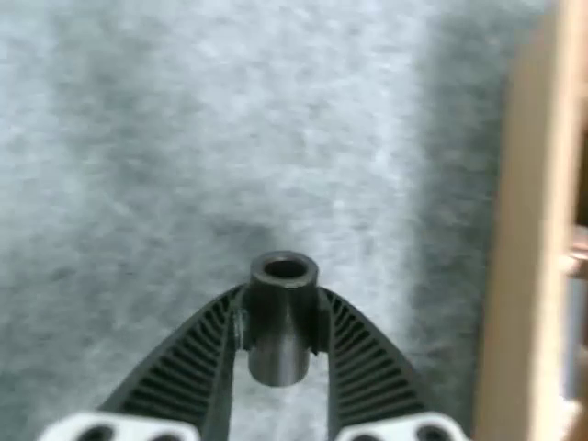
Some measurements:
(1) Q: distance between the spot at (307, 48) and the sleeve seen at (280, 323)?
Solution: The distance is about 0.104 metres.
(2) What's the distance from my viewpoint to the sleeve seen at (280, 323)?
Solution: The camera is 0.109 metres from the sleeve seen at (280, 323).
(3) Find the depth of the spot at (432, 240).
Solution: Around 0.143 metres.
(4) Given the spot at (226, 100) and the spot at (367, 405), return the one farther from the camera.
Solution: The spot at (226, 100) sits farther back.
